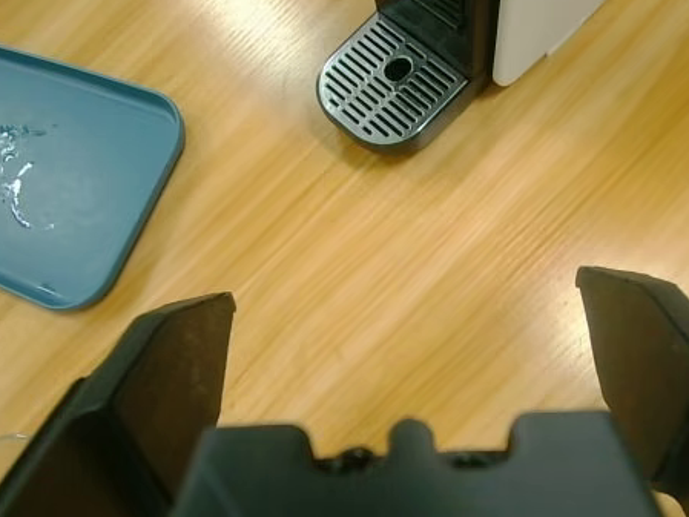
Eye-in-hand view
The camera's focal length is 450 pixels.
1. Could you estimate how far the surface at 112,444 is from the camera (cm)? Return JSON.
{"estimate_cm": 7.7}
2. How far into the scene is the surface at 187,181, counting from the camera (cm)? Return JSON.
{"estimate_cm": 35.3}
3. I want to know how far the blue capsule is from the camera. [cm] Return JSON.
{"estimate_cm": null}
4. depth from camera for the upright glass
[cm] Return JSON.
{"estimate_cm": null}
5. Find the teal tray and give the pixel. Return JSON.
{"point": [29, 174]}
